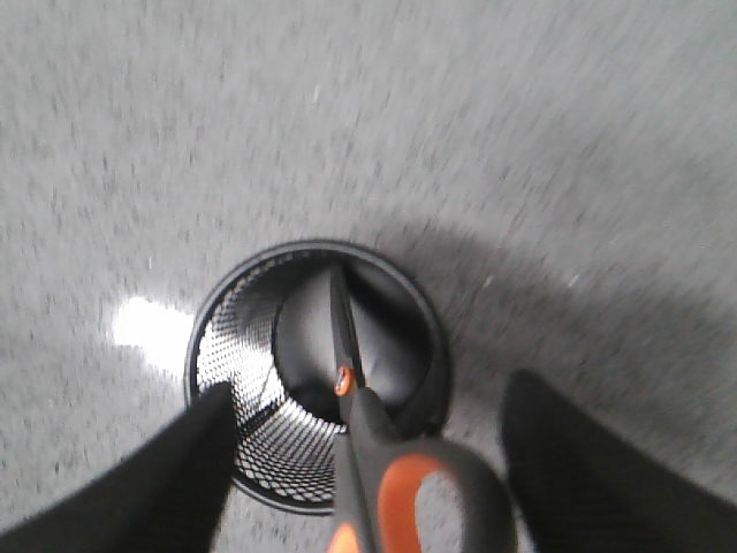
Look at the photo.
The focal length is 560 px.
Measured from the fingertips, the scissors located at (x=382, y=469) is 0.026 m away.
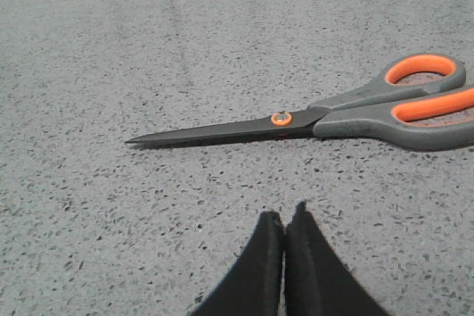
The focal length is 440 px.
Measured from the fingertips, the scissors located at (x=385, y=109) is 0.121 m away.
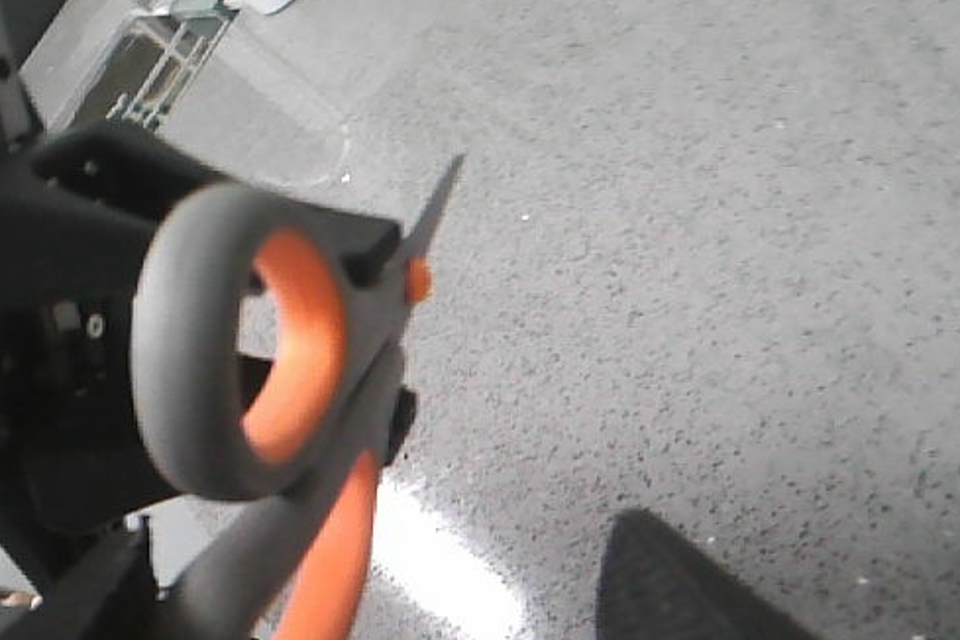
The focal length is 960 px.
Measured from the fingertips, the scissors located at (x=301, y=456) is 0.019 m away.
